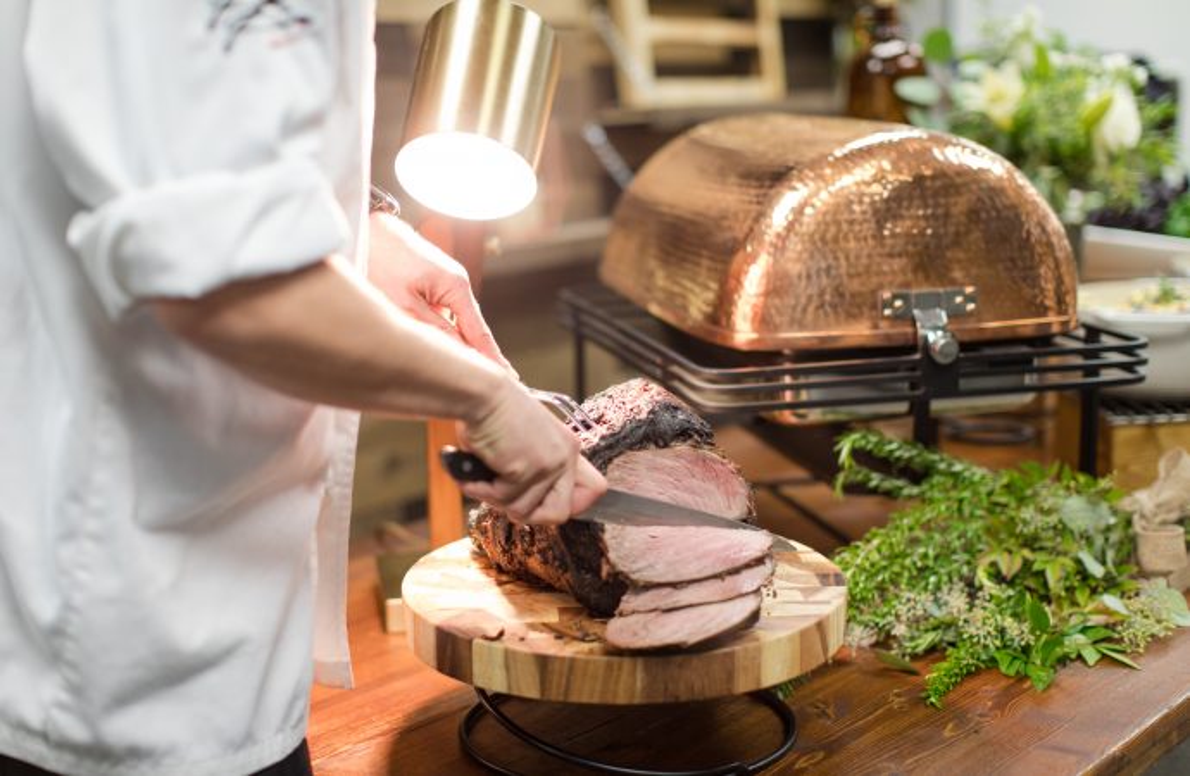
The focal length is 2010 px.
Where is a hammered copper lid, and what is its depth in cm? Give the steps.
Location: (835, 235)
Opposite edges: (614, 225), (1070, 249)
Apparent span = √((1070 - 614)² + (249 - 225)²) = 457 px
Actual span ≈ 45.4 cm
Distance from the camera = focal length · actual span / apparent span = 2010 · 45.4 / 457 = 199.7 cm
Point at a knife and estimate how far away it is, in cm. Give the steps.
Location: (613, 502)
Opposite edges: (444, 464), (795, 547)
Apparent span = √((795 - 444)² + (547 - 464)²) = 361 px
Actual span ≈ 28.5 cm
Distance from the camera = focal length · actual span / apparent span = 2010 · 28.5 / 361 = 158.7 cm
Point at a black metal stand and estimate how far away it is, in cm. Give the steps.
Location: (849, 373)
Opposite edges: (575, 352), (1144, 378)
Apparent span = √((1144 - 575)² + (378 - 352)²) = 570 px
Actual span ≈ 56.7 cm
Distance from the camera = focal length · actual span / apparent span = 2010 · 56.7 / 570 = 199.9 cm
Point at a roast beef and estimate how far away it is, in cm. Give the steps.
Location: (647, 552)
Opposite edges: (585, 404), (720, 632)
Apparent span = √((720 - 585)² + (632 - 404)²) = 265 px
Actual span ≈ 21.6 cm
Distance from the camera = focal length · actual span / apparent span = 2010 · 21.6 / 265 = 163.8 cm
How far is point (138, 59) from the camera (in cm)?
128.9
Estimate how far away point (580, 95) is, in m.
2.954
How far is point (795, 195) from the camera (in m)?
1.985
